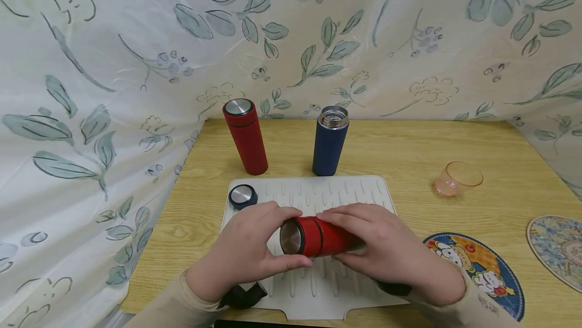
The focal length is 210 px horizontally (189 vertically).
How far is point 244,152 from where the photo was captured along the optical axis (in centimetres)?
51.5

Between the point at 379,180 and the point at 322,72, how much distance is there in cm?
35.4

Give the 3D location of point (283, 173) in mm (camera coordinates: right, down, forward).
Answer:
(-17, 28, 583)

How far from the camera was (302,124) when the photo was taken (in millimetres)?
717

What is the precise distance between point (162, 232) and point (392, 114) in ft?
2.48

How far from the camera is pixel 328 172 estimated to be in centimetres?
55.5

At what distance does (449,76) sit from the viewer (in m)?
0.58

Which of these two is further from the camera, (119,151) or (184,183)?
(184,183)

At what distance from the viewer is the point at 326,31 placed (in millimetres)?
492

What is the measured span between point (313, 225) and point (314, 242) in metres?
0.03

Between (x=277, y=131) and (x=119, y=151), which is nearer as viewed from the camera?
(x=119, y=151)

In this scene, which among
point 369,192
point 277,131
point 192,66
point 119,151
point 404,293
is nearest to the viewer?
point 404,293

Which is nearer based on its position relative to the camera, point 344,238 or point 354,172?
point 344,238

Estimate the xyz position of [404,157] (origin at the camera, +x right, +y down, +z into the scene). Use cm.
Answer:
(32.9, -2.2, 60.9)

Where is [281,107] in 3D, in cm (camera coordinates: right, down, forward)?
(-2.5, -20.3, 68.9)

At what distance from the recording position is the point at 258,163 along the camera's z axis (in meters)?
0.56

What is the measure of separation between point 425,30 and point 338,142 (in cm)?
34.4

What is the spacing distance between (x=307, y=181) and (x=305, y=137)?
182mm

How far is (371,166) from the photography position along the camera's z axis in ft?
1.94

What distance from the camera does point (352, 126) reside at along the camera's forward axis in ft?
2.31

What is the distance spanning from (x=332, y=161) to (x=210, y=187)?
1.083 ft

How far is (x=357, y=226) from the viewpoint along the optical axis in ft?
0.92

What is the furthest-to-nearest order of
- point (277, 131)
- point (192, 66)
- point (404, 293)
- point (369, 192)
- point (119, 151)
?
1. point (277, 131)
2. point (369, 192)
3. point (192, 66)
4. point (119, 151)
5. point (404, 293)
